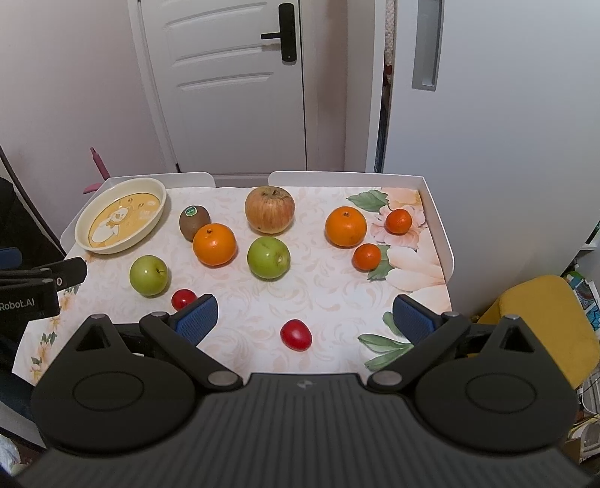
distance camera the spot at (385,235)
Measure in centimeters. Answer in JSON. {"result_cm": 40.9}
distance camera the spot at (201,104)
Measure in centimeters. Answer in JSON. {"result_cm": 123.6}
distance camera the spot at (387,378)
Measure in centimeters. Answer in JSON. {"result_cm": 5.7}
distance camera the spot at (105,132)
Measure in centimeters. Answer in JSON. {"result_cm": 93.9}
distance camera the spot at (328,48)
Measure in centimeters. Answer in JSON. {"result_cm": 101.3}
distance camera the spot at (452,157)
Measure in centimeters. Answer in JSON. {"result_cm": 49.8}
